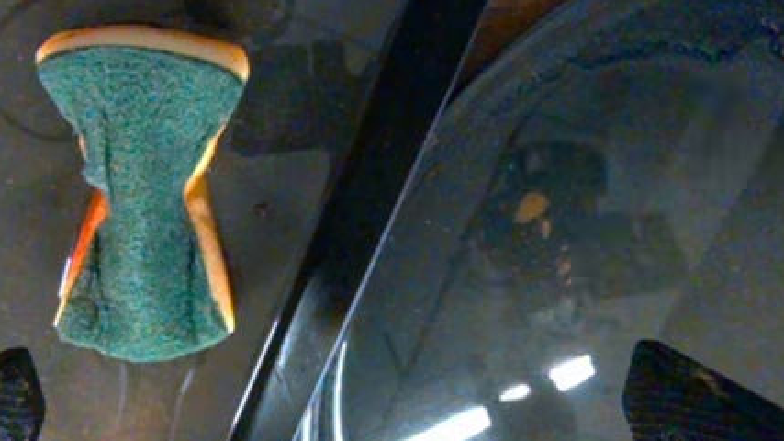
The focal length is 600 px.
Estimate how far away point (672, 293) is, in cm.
24.7
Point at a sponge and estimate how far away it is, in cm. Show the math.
Location: (140, 195)
Edges: (124, 358), (145, 26)
Size in pixels = √((145 - 124)² + (358 - 26)²) = 333 px
Real size ≈ 9.5 cm
Depth = focal length × real size / size in pixels = 600 × 9.5 / 333 = 17.1 cm
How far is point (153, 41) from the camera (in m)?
0.15
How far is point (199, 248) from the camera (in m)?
0.17
